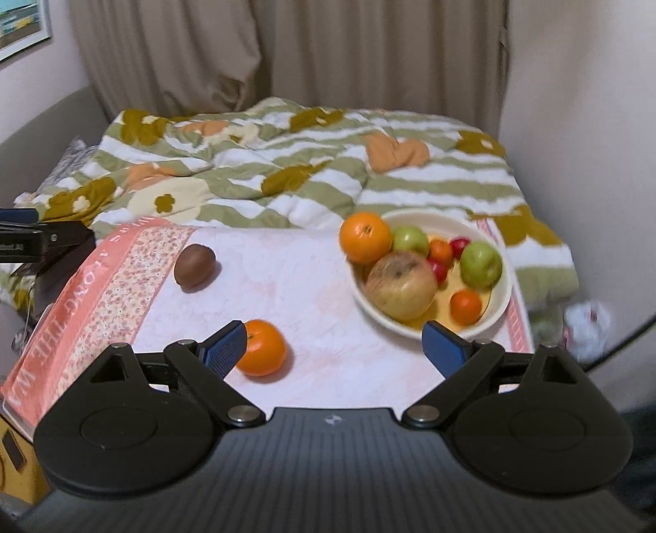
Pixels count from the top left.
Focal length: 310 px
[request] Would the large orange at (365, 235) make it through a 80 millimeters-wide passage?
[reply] yes
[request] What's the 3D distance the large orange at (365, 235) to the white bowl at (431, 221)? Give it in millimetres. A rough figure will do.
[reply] Approximately 137 millimeters.
